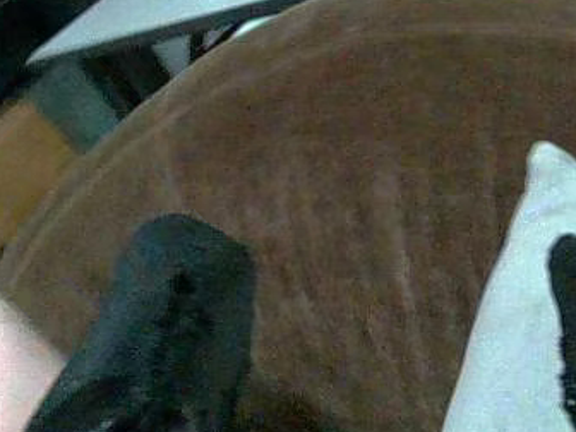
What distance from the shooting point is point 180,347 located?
0.223 ft

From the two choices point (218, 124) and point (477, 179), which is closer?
point (477, 179)

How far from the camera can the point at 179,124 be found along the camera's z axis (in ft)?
1.986

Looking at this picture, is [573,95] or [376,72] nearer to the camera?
[573,95]

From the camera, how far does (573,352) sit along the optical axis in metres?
0.092

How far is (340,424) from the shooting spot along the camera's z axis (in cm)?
60.0

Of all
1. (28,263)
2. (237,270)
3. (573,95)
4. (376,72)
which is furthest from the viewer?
(28,263)

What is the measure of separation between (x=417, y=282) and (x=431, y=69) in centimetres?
14.4

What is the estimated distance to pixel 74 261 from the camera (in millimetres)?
633

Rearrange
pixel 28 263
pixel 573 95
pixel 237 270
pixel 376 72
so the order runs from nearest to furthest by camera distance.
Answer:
pixel 237 270
pixel 573 95
pixel 376 72
pixel 28 263

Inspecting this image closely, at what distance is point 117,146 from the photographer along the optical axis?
64.6cm

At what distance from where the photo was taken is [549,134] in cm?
37.7

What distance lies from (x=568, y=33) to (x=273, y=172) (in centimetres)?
24.2

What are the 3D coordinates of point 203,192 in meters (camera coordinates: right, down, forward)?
(-0.070, -0.019, 0.584)

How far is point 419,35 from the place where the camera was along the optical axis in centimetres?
45.5

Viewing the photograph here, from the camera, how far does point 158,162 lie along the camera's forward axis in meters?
0.612

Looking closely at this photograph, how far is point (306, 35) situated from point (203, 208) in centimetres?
16.6

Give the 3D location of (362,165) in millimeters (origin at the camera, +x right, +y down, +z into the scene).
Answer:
(53, -35, 482)

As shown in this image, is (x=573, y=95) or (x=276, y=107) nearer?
(x=573, y=95)

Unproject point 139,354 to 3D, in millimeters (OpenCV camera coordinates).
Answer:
(-14, 13, 67)

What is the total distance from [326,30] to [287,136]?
0.285ft

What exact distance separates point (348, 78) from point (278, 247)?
5.72 inches
